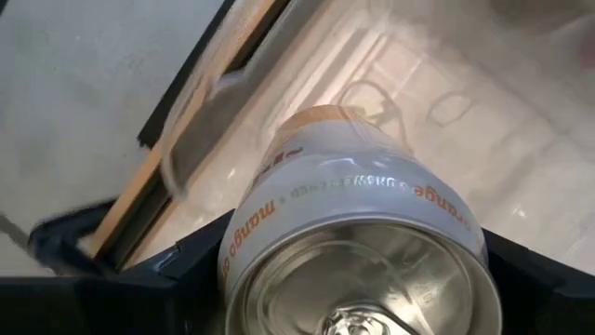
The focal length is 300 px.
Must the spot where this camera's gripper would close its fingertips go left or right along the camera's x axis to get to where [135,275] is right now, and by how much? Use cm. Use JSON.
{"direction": "left", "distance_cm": 4.3}

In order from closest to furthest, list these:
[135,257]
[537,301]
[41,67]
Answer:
[537,301], [135,257], [41,67]

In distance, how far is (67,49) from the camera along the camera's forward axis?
77.3 centimetres

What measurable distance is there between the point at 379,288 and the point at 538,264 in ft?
0.114

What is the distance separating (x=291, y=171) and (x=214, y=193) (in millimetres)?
188

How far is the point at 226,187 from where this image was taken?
0.241 m

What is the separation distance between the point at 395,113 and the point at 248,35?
0.117 meters

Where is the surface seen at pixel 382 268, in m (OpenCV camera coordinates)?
(0.018, 0.021, 0.064)

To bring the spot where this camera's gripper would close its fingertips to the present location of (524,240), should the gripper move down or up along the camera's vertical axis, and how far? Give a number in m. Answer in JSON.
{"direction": "down", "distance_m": 0.032}

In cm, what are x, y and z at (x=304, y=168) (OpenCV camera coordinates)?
(0.1, 0.0, 6.7)

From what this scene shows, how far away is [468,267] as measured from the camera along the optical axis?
0.063 meters

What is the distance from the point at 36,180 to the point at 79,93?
0.295m

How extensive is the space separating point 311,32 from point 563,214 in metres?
0.221

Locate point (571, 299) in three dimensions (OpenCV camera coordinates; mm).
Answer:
(47, 22, 52)

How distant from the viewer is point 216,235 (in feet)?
0.262

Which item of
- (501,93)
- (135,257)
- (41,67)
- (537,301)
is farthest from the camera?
(41,67)

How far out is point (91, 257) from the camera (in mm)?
242

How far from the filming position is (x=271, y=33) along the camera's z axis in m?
0.211

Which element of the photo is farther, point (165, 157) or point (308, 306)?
point (165, 157)

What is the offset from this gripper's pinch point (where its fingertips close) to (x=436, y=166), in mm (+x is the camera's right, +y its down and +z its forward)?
(89, -22, 108)

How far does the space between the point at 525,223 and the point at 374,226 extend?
21.7 cm

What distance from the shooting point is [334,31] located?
0.215 m

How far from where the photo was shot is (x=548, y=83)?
0.201 m

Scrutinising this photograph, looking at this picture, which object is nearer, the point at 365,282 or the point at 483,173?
the point at 365,282

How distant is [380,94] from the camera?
21.7 cm

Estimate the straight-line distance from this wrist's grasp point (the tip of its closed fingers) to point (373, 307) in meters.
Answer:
0.047

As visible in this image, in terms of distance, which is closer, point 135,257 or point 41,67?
point 135,257
